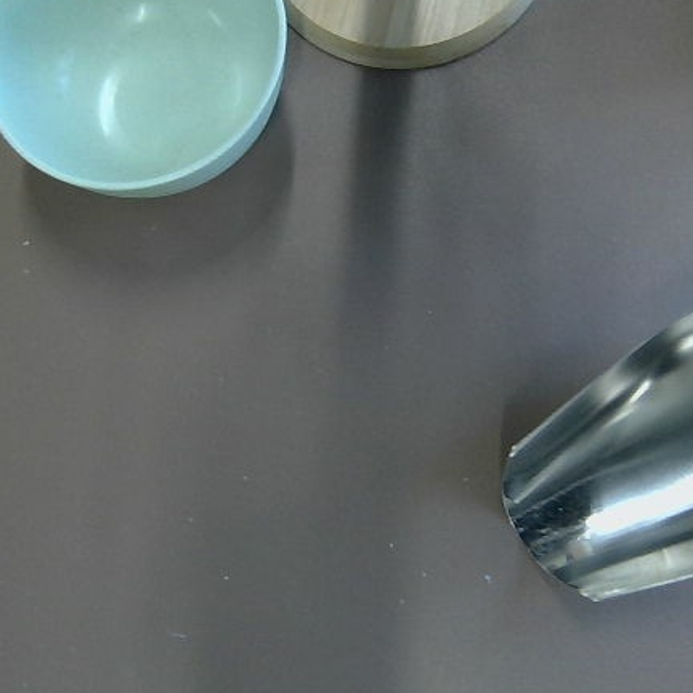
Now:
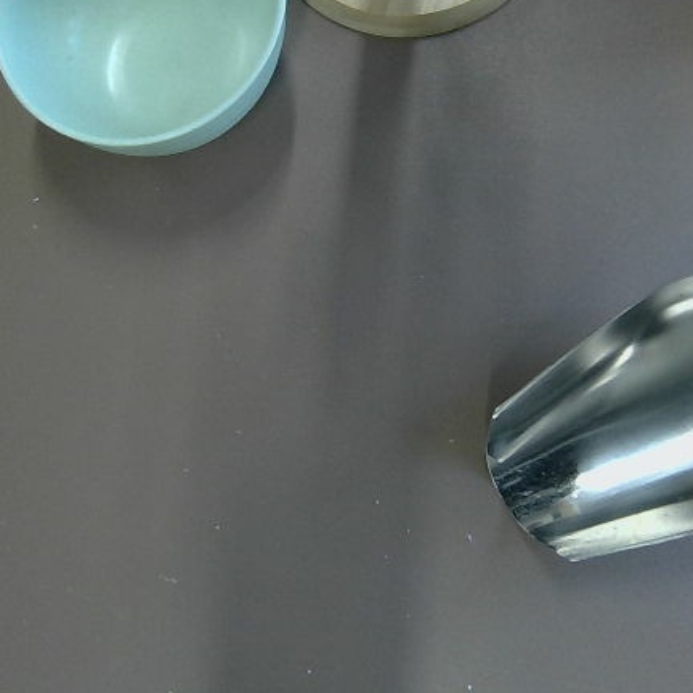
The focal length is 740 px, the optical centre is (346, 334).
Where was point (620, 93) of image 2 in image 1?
[621, 121]
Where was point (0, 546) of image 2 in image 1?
[2, 604]
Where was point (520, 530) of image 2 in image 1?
[540, 570]
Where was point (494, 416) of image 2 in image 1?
[510, 455]
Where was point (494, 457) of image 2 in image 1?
[511, 498]
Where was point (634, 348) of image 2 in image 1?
[649, 383]
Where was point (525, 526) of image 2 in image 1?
[545, 567]
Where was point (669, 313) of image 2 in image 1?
[685, 345]
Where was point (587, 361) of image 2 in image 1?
[603, 397]
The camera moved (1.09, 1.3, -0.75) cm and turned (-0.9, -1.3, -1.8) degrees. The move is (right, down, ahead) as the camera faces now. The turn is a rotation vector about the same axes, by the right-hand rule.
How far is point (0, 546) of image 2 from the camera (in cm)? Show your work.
Match in image 1: (2, 604)
Lens distortion: small
With the camera's turn undone = (2, 604) rotated by (0.9, 1.3, 1.8) degrees = (16, 578)
Disparity in y = 578 − 546 = 32 px
Pixels from centre = 578 − 334 = 244 px
Depth = (focal length × move down − pixels from centre × move ahead) ÷ disparity = (740 × 1.3 − 244 × (-0.75)) ÷ 32 = (962 − (-183)) ÷ 32 = 1145 ÷ 32 = 35.8 cm
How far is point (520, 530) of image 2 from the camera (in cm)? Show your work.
Match in image 1: (540, 570)
Lens distortion: small
With the camera's turn undone = (540, 570) rotated by (0.9, 1.3, 1.8) degrees = (550, 565)
Disparity in y = 565 − 530 = 35 px
Pixels from centre = 565 − 334 = 231 px
Depth = (focal length × move down − pixels from centre × move ahead) ÷ disparity = (740 × 1.3 − 231 × (-0.75)) ÷ 35 = (962 − (-173.25)) ÷ 35 = 1135.25 ÷ 35 = 32.4 cm
